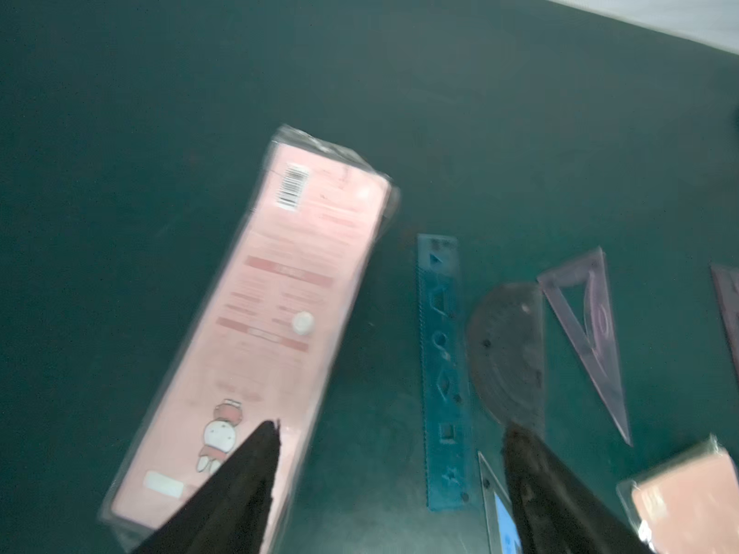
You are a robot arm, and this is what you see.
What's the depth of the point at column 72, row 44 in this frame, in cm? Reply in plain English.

The distance from the camera to the point at column 72, row 44 is 23.6cm.

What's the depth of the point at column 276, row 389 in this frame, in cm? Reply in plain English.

The distance from the camera to the point at column 276, row 389 is 17.1cm.

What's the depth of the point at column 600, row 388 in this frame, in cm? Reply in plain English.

The distance from the camera to the point at column 600, row 388 is 20.1cm.

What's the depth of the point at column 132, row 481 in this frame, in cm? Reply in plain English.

The distance from the camera to the point at column 132, row 481 is 16.2cm.

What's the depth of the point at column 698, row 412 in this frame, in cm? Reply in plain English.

The distance from the camera to the point at column 698, row 412 is 20.4cm.

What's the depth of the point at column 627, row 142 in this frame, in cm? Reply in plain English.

The distance from the camera to the point at column 627, row 142 is 27.3cm.

